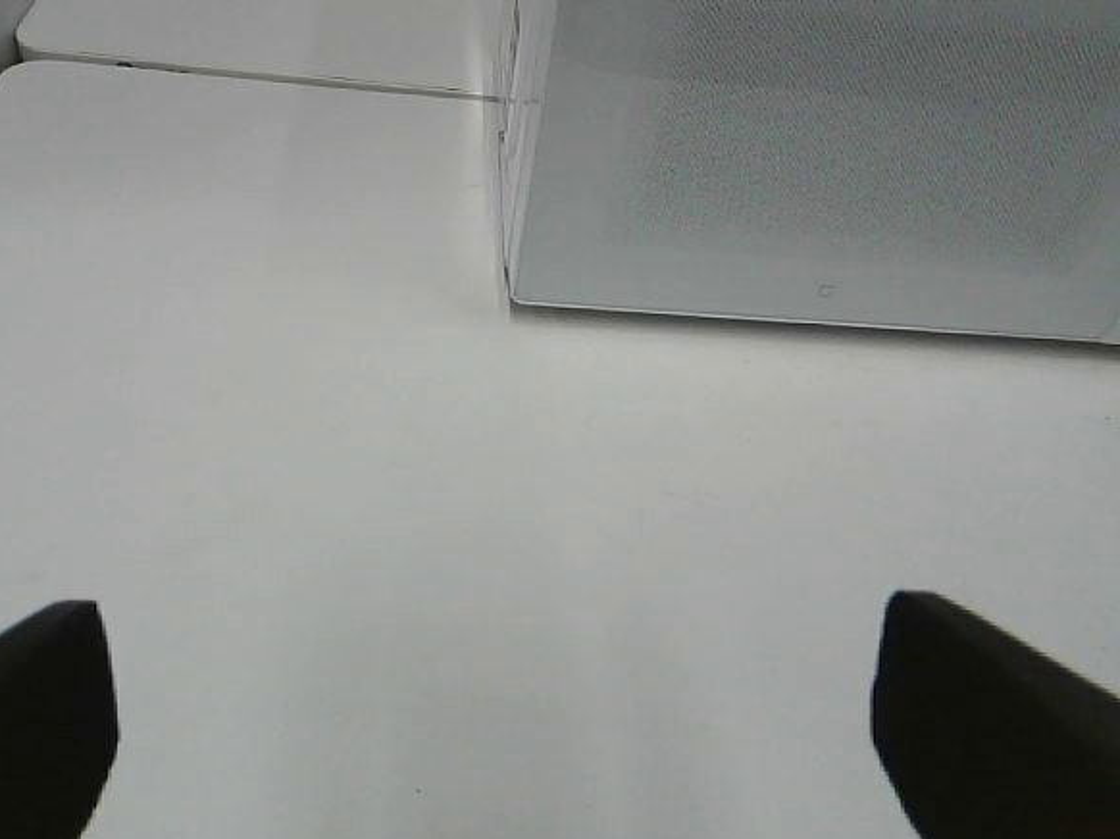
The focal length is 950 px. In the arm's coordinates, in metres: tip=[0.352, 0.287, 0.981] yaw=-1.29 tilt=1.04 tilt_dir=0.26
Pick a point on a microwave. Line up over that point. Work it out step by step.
Microwave: at (813, 156)
Spot straight below the gripper: below the picture
Offset right in the picture ≈ 0.163 m
Offset up in the picture ≈ 0.345 m
Picture right, in the arm's axes = (cos(yaw), sin(yaw)) = (cos(-1.29), sin(-1.29)) = (0.277, -0.961)
Picture up, in the arm's axes = (-sin(yaw), cos(yaw)) = (0.961, 0.277)
Move = offset right × picture right + offset up × picture up = 0.163 × (0.277, -0.961) + 0.345 × (0.961, 0.277) = (0.377, -0.061) m
New position = tip + move = (0.352, 0.287) + (0.377, -0.061) = (0.729, 0.226) m
Distance to move = √(0.377² + (-0.061)²) = 0.382 m
Lined up to begin with (within 0.02 m)? 0.382 ≥ 0.02, so no
